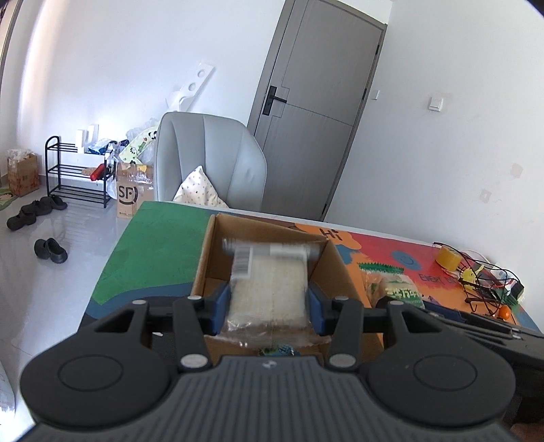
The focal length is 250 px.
How far off is the spot at (99, 201) from whoever took this picture? Answer in a sentence.
The estimated depth of the spot at (99, 201) from the camera is 1.72 m.
Tell me how far it is between the spot at (272, 194) and the spot at (195, 235). Answer in a sentence.
A string stretched from the spot at (272, 194) to the spot at (195, 235) would measure 1.72 m.
does the spot at (195, 235) sit further than 0.3 m away from the lens
Write 1 for yes and 0 for no.
1
how far away is the spot at (179, 320) from the camera in this shot
Answer in a sentence.
From where the picture was taken, the spot at (179, 320) is about 0.08 m away.
Of the spot at (163, 53) and the spot at (272, 194), which is a longer way from the camera? Answer in a sentence.
Comparing how far the spot at (163, 53) and the spot at (272, 194) are from the camera, the farther is the spot at (272, 194).
